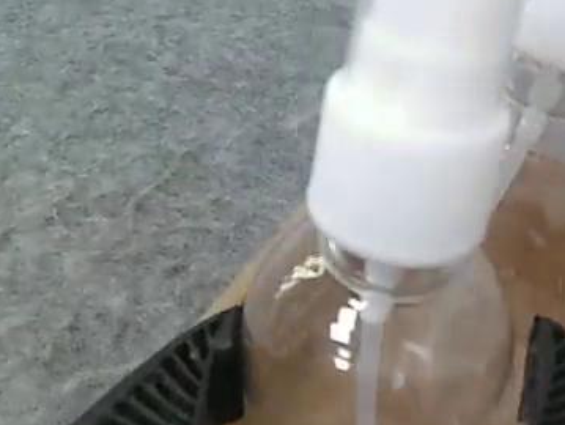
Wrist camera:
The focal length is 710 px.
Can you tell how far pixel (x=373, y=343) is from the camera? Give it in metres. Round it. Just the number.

0.11

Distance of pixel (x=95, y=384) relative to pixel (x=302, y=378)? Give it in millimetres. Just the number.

131

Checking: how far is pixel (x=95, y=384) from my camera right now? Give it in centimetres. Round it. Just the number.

23

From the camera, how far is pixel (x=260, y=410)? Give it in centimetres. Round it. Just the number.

12

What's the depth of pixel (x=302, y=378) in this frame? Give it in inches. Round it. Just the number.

4

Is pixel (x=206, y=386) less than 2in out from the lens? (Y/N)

N

